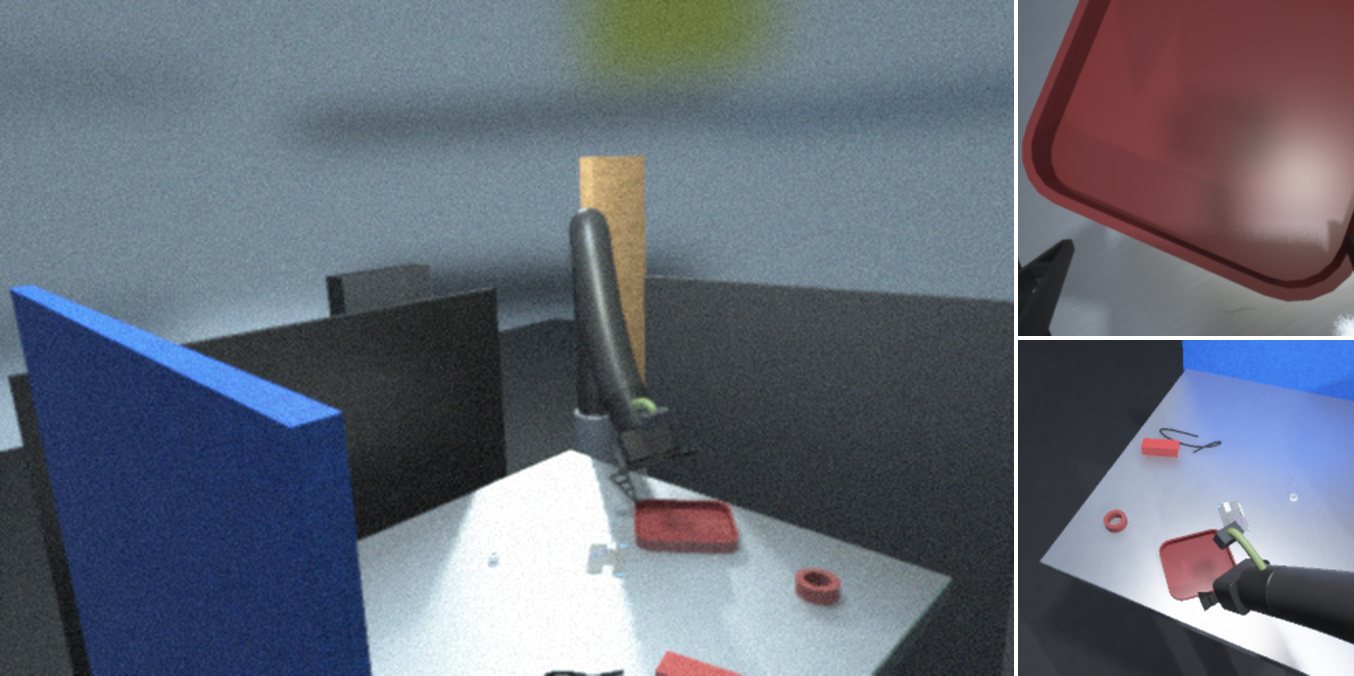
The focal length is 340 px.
[request] Where along the depth axis is the tray at x=1232, y=128, counting from the camera (cm)? Digits only.
[reply] 14.4
[request] How far do you reckon point x=1222, y=168 is from the tray at x=1232, y=128 (cm)? Digits only.
[reply] 1.8
[request] Camera-to-point x=1062, y=166 range (cm)? Digits only.
[reply] 16.0
